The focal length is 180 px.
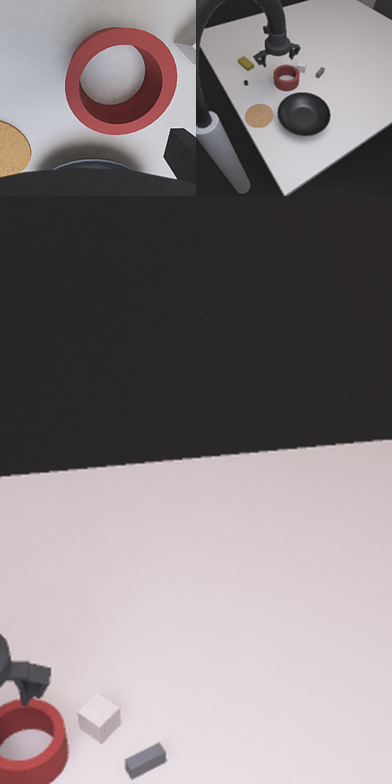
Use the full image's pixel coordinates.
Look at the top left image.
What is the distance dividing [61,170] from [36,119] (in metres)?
0.214

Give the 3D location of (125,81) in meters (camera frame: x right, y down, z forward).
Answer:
(0.032, -0.019, 0.213)

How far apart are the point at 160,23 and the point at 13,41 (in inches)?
6.15

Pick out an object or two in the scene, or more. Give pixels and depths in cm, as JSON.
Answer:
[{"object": "coaster", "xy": [3, 146], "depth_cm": 22.8}]

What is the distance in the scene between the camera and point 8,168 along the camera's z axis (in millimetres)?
243

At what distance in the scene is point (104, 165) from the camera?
250 mm

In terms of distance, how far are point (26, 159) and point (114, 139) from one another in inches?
5.00

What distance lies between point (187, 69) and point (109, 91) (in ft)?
0.299

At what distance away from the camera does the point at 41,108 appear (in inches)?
8.50

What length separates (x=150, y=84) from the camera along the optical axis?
7.60 inches

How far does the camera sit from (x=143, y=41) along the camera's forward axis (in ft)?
0.493

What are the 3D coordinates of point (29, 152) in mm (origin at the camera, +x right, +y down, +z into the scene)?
(-96, 77, 235)

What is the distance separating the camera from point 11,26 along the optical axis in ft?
0.586

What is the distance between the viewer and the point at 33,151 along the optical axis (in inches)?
9.43

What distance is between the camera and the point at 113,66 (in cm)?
20.5
